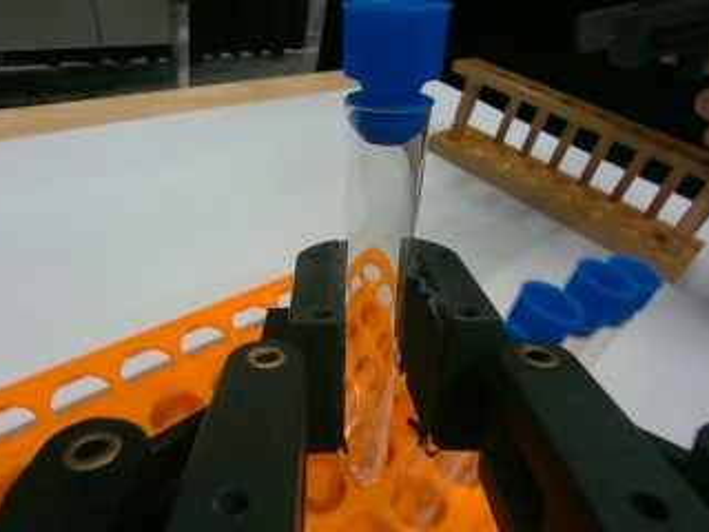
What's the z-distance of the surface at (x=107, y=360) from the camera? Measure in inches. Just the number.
6.4
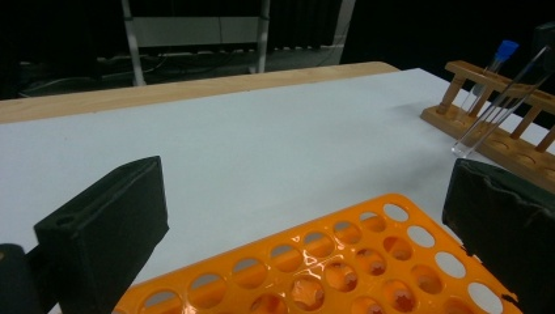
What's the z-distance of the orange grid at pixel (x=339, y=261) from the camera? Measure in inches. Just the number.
6.4
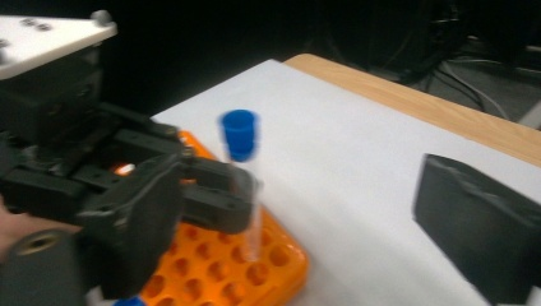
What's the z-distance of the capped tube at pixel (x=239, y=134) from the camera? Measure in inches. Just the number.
4.5
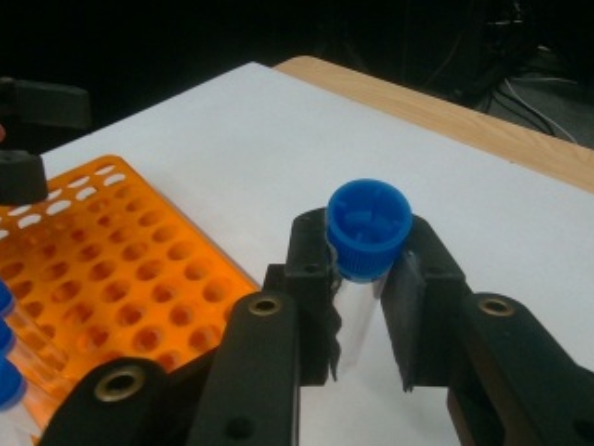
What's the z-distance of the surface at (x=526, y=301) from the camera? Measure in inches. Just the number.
10.2
